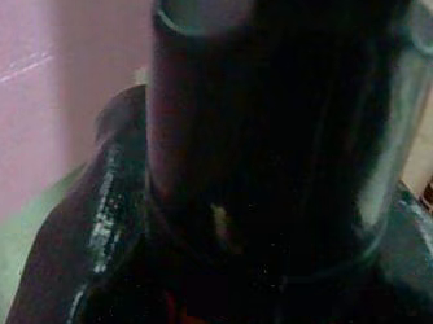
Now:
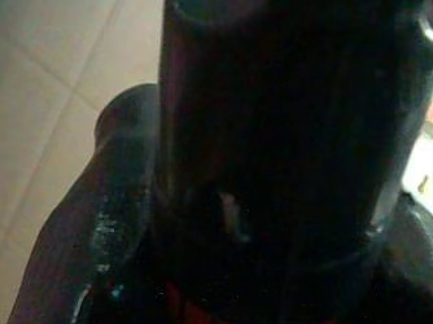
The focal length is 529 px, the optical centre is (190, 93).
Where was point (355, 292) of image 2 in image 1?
on the gripper
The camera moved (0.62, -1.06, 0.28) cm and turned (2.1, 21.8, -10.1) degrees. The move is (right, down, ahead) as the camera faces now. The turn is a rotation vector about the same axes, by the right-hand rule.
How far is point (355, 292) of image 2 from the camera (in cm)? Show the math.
Match in image 1: it moves with the camera, so can't triangulate
Depth by eye ~ 5.9 cm
